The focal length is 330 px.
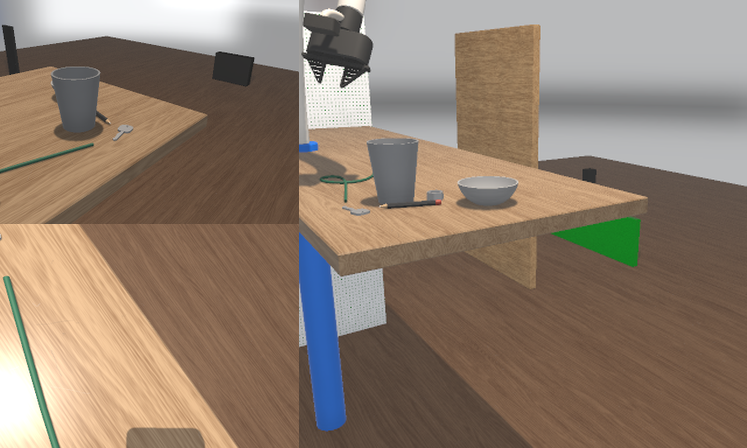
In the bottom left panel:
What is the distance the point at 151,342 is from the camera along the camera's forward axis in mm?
288

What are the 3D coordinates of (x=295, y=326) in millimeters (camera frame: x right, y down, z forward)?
(590, -37, 1371)

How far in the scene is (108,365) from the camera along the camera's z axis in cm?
27.4

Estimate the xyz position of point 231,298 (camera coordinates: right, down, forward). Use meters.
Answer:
(0.326, -0.147, 1.338)

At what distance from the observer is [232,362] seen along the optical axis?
126.8 centimetres

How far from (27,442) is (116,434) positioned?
6.9 cm

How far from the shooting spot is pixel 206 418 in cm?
28.1

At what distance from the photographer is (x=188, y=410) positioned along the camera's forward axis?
279 millimetres

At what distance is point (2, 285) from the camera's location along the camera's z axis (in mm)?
271

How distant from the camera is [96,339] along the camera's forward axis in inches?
10.91

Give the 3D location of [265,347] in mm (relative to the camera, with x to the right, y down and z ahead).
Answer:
(453, 48, 1316)

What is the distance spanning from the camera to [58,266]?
0.286 m

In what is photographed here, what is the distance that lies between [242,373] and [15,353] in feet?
3.657

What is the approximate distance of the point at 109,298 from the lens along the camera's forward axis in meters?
0.289
